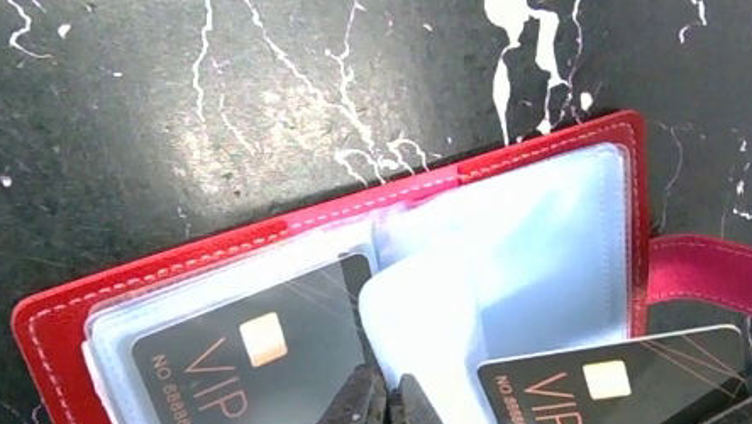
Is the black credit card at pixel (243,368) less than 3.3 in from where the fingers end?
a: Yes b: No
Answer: a
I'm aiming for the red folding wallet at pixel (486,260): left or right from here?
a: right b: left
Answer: a
